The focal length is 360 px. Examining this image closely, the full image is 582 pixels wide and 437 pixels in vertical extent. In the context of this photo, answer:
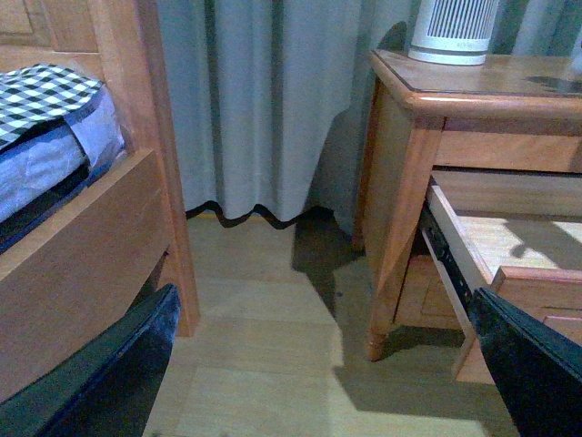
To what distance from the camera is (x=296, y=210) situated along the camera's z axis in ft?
3.337

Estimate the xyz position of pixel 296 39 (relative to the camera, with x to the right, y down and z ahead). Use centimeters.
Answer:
(1.1, -38.7, 76.0)

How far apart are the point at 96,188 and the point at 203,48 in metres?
0.556

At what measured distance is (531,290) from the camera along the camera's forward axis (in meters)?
0.261

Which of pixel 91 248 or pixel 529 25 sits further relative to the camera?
pixel 529 25

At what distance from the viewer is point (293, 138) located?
88.2 centimetres

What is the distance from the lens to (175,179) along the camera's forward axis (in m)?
0.569

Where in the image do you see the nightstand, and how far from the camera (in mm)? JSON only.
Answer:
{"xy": [409, 165], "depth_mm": 461}

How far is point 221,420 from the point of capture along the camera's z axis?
0.571 metres

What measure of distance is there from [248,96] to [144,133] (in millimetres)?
430

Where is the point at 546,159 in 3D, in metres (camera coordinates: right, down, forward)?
(0.320, -0.080, 0.450)

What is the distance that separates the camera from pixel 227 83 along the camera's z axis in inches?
32.28

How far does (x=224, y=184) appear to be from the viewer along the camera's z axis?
992mm

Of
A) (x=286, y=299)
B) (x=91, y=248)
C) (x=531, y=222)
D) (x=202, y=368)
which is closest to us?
(x=91, y=248)

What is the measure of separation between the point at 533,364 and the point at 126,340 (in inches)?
3.37

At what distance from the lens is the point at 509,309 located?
86mm

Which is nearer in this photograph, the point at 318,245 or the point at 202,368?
the point at 202,368

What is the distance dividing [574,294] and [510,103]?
239 millimetres
